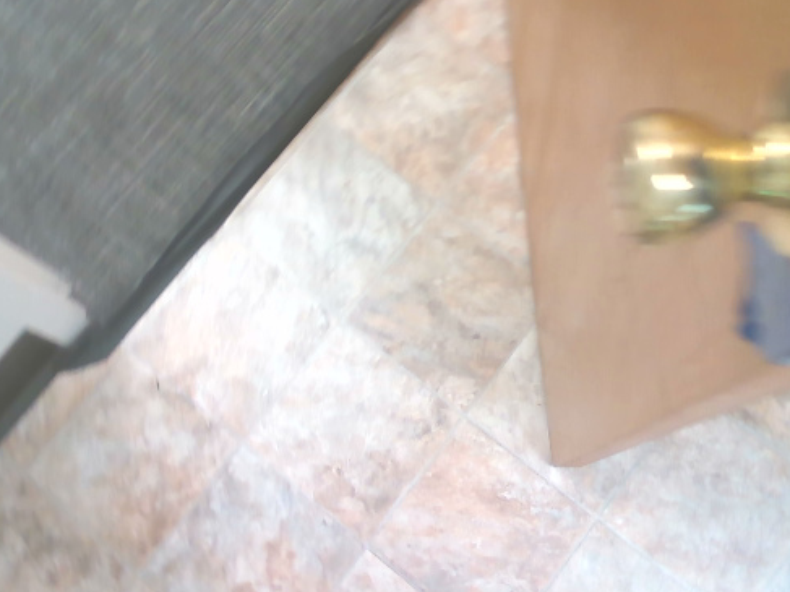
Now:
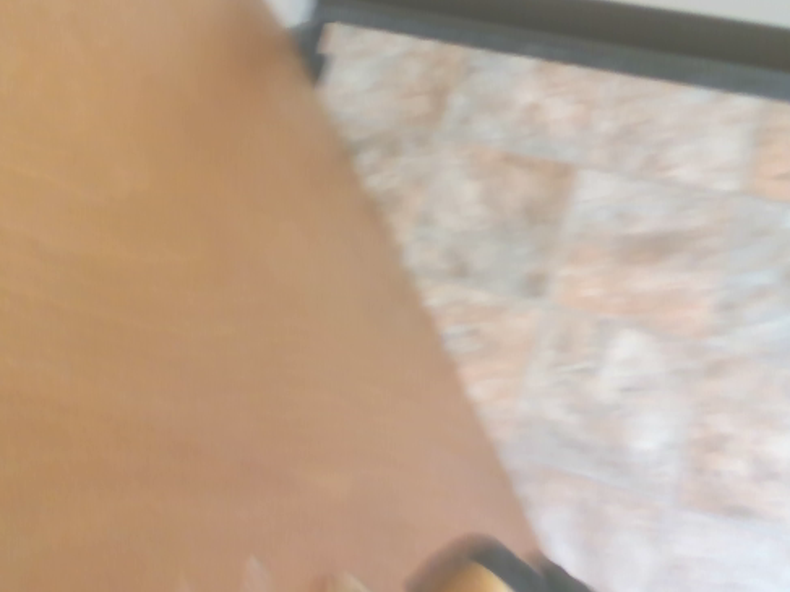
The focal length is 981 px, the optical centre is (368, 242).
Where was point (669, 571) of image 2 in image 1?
[673, 438]
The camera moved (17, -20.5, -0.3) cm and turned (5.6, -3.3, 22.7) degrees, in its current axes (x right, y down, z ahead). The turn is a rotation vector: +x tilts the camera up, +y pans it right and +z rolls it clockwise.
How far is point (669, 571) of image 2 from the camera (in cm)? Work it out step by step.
In image 1: (673, 438)
Lens distortion: small
With the camera's turn undone = (673, 438) rotated by (-5.6, 3.3, -22.7) degrees = (815, 392)
Parallax in y = 392 - 571 = -179 px
Pixels from centre = 392 - 242 = 150 px
Depth = (focal length * move down - pixels from centre * move ahead) / parallax = (981 * (-20.5) - 150 * (-0.3)) / (-179) = (-20110.5 - (-45)) / (-179) = -20065.5 / (-179) = 112.1 cm
